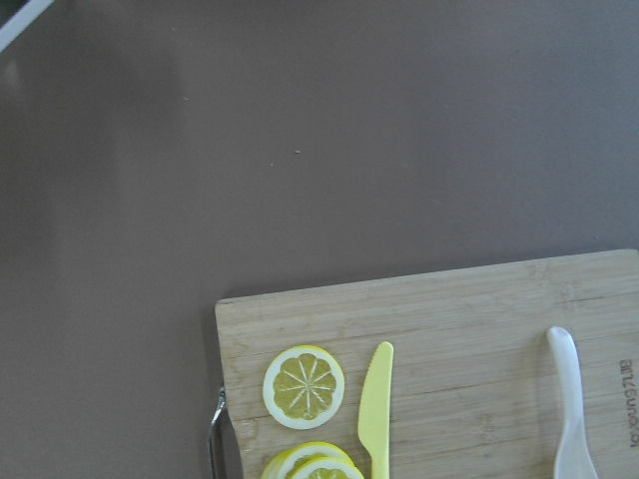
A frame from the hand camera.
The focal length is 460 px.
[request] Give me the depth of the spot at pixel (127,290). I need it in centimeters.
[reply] That's 33.8 cm.
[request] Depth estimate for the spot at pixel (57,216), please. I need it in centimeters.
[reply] Close to 33.7 cm.
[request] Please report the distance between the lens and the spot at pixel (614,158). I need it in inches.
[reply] Maybe 14.7 in.
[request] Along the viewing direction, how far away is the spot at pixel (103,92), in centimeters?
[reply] The camera is 34.4 cm from the spot at pixel (103,92).
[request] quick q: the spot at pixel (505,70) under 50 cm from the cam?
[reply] yes
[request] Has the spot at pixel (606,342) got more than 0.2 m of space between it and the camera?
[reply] yes
